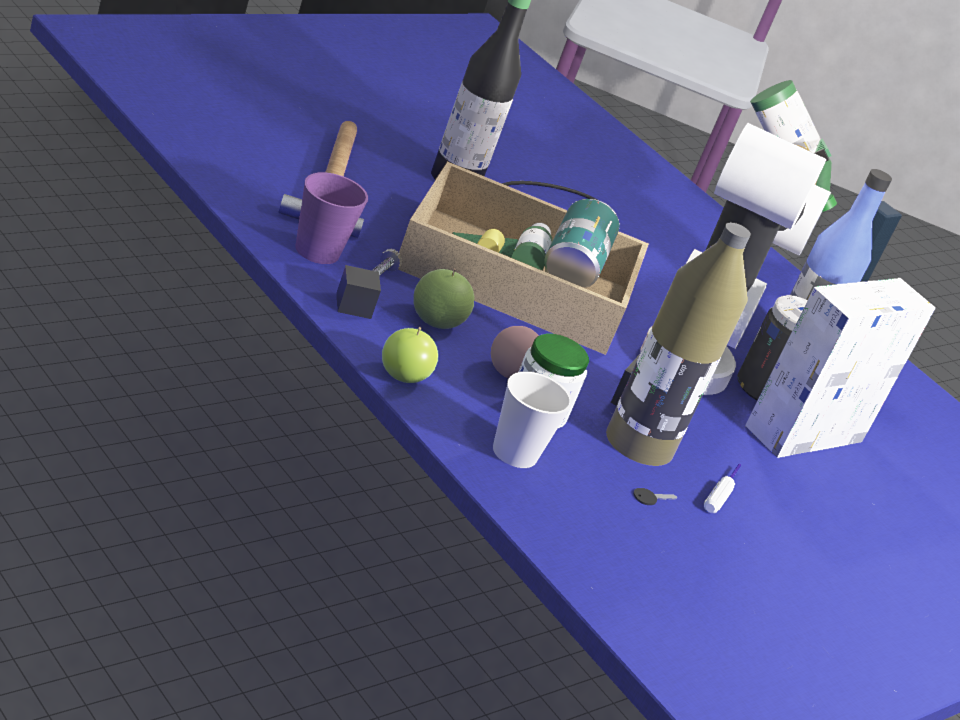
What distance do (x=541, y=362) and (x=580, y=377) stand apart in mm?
53

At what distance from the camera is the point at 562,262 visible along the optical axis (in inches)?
89.38

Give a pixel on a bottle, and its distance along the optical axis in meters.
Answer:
(484, 97), 2.460 meters

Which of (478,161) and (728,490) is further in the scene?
(478,161)

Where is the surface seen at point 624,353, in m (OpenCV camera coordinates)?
(0.190, -0.009, 2.314)

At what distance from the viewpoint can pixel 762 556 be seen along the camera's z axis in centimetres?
203.5

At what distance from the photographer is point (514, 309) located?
2.295 m

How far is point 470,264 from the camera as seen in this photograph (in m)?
2.278

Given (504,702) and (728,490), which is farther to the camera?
(504,702)

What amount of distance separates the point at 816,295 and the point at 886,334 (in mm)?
111

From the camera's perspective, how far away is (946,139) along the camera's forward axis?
4.617 m

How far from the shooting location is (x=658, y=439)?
2094 mm

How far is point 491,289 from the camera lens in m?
2.288

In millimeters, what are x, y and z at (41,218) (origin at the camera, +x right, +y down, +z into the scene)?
(-839, -271, 3370)

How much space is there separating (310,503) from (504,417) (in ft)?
3.233

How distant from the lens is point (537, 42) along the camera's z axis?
4.749 m

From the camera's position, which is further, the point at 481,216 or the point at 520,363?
the point at 481,216

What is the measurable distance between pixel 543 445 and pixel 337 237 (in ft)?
1.376
